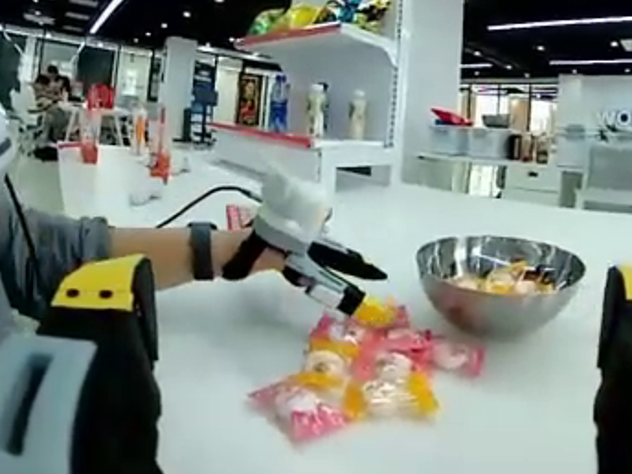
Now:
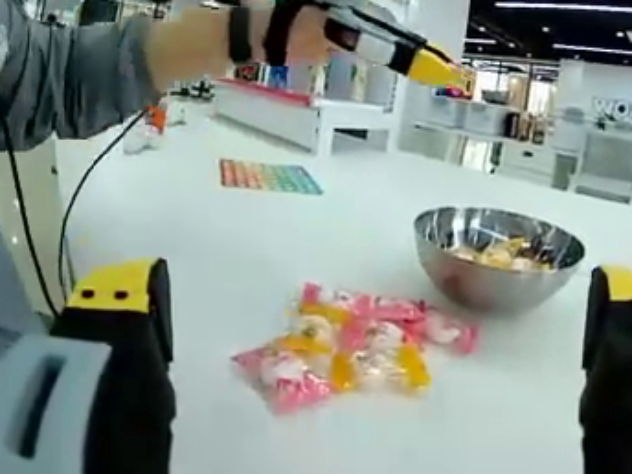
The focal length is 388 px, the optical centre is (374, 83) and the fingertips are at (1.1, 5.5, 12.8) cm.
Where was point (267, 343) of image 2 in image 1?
[281, 380]
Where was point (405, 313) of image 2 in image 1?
[412, 343]
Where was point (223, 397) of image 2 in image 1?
[240, 432]
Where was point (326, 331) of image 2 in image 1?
[337, 365]
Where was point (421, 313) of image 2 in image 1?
[428, 342]
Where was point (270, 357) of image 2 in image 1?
[284, 392]
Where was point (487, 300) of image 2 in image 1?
[491, 325]
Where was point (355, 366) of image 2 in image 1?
[366, 396]
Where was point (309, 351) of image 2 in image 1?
[321, 385]
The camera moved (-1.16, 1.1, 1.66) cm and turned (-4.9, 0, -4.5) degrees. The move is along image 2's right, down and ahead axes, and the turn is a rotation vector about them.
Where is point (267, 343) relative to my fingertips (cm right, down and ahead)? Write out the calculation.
Match in image 1: (281, 380)
Lens distortion: too large to triangulate
Estimated depth ≈ 27.1 cm
Right of the camera ≈ -9.3 cm
Down from the camera ≈ 22.6 cm
From the fingertips = (right, down, depth) − fingertips = (-9.3, 22.6, 27.1) − (1.1, 5.5, 12.8) = (-10.4, 17.1, 14.3) cm
Between the fingers? no
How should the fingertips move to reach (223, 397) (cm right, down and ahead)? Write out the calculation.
Match in image 1: (240, 432)
Lens distortion: too large to triangulate
Estimated depth ≈ 19.1 cm
Right of the camera ≈ -10.8 cm
Down from the camera ≈ 22.4 cm
From the fingertips = (right, down, depth) − fingertips = (-10.8, 22.4, 19.1) − (1.1, 5.5, 12.8) = (-11.9, 16.9, 6.3) cm
Between the fingers? no
